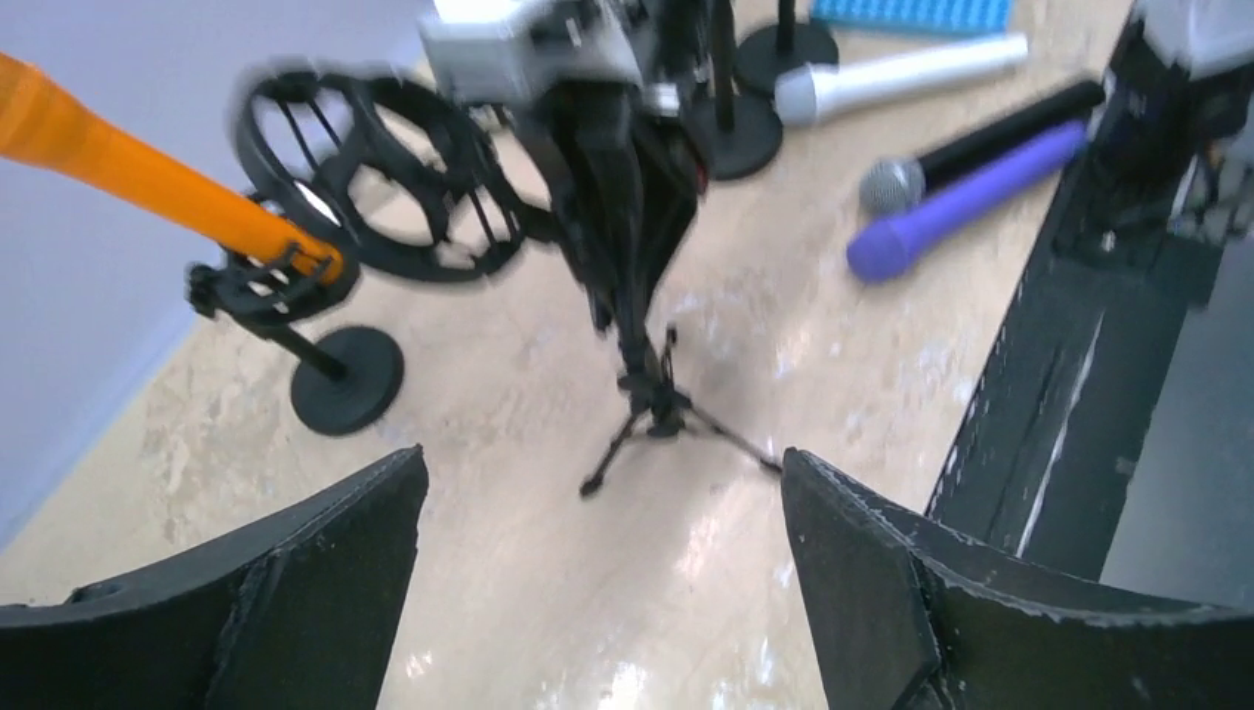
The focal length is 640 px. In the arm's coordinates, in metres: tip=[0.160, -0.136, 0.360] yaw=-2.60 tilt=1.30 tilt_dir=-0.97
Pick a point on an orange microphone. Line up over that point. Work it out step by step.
Orange microphone: pixel (58, 139)
Spot straight below the gripper: (715, 605)
Error right in the image ≈ -0.286 m
Error up in the image ≈ 0.188 m
Image right, in the arm's axes = (cos(yaw), sin(yaw)) = (cos(-2.60), sin(-2.60)) = (-0.857, -0.516)
Image up, in the arm's axes = (-sin(yaw), cos(yaw)) = (0.516, -0.857)
Move = error right × image right + error up × image up = -0.286 × (-0.857, -0.516) + 0.188 × (0.516, -0.857) = (0.342, -0.014) m
New position = tip + move = (0.160, -0.136) + (0.342, -0.014) = (0.502, -0.150) m
Length of the move = √(0.342² + (-0.014)²) = 0.342 m
Already lined up (within 0.02 m)? 0.342 ≥ 0.02, so no
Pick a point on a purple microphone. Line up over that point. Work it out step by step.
Purple microphone: pixel (899, 237)
Spot straight below the gripper: (715, 605)
Error right in the image ≈ 0.164 m
Error up in the image ≈ 0.268 m
Image right, in the arm's axes = (cos(yaw), sin(yaw)) = (cos(-2.60), sin(-2.60)) = (-0.857, -0.516)
Image up, in the arm's axes = (-sin(yaw), cos(yaw)) = (0.516, -0.857)
Move = error right × image right + error up × image up = 0.164 × (-0.857, -0.516) + 0.268 × (0.516, -0.857) = (-0.002, -0.314) m
New position = tip + move = (0.160, -0.136) + (-0.002, -0.314) = (0.158, -0.450) m
Length of the move = √((-0.002)² + (-0.314)²) = 0.314 m
Already lined up (within 0.02 m)? 0.314 ≥ 0.02, so no
